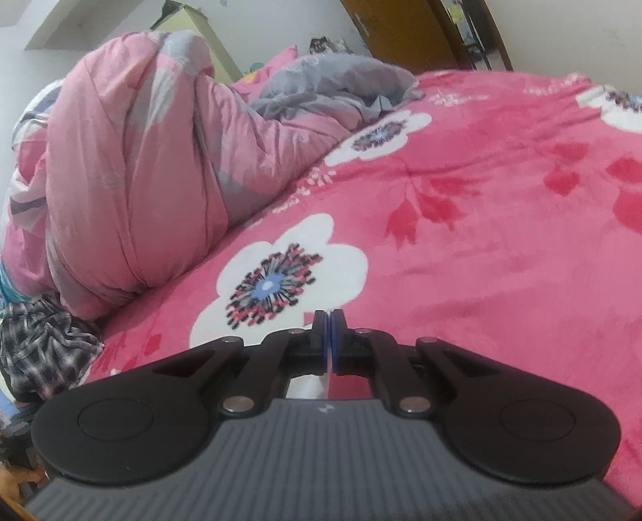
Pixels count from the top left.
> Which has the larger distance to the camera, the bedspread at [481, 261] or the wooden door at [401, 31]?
The wooden door.
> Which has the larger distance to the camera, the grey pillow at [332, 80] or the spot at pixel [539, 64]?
The spot at pixel [539, 64].
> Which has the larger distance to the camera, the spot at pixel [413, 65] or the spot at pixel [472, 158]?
The spot at pixel [413, 65].
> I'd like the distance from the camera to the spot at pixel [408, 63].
Approximately 1.91 m.
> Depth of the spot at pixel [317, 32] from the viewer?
Approximately 1.84 m.
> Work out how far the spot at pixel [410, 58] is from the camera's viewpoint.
Approximately 1.89 m.
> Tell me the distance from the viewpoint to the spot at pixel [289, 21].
Approximately 1.81 m.
